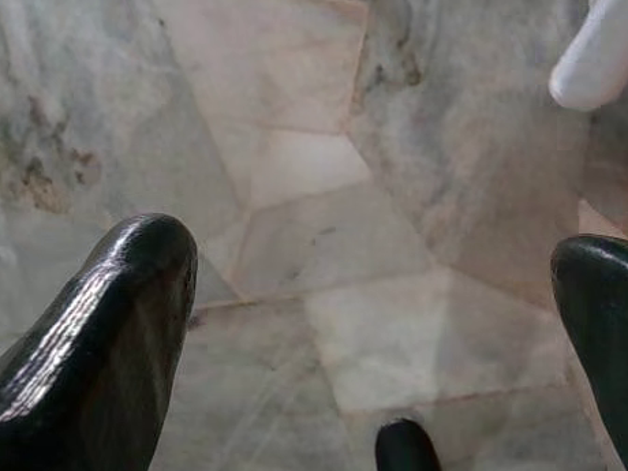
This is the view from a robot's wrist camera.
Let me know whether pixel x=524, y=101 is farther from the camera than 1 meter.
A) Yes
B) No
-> B)
